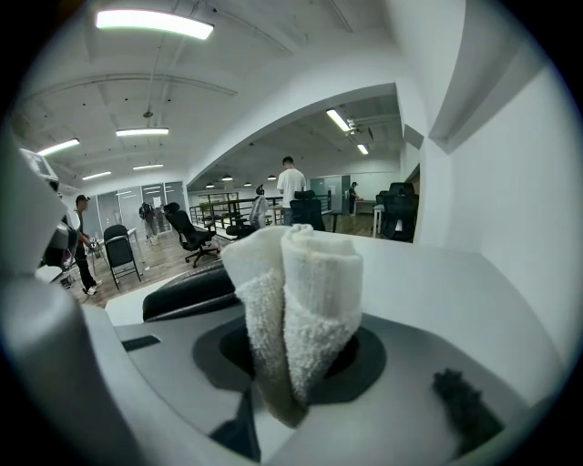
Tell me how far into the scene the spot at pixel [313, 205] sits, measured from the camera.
~213 centimetres
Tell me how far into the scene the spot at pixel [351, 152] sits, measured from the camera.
~512 centimetres
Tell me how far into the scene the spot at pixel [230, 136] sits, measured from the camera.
~247 centimetres
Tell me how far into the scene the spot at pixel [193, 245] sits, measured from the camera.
~192 centimetres
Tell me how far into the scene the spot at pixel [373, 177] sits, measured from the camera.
~495 centimetres
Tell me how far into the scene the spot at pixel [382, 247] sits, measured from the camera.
~52 centimetres
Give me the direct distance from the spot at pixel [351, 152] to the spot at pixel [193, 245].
~637 centimetres
